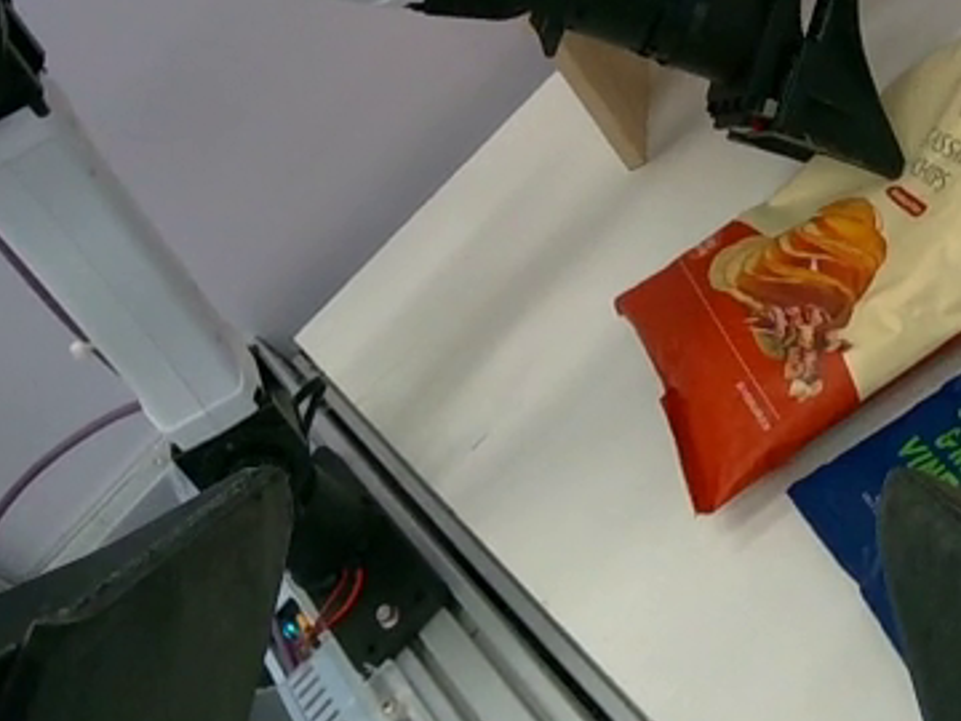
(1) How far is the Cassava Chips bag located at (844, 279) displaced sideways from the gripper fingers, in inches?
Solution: 5 inches right to line up with the Cassava Chips bag located at (844, 279).
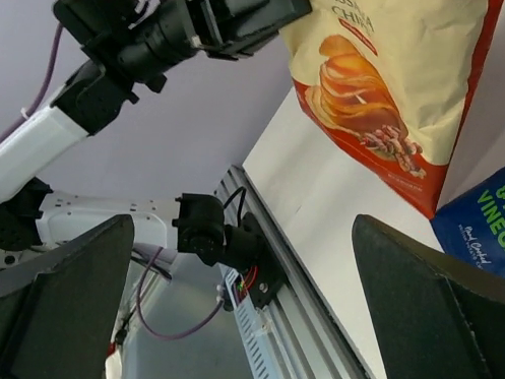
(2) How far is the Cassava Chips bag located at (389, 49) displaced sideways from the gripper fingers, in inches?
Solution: 4 inches right to line up with the Cassava Chips bag located at (389, 49).
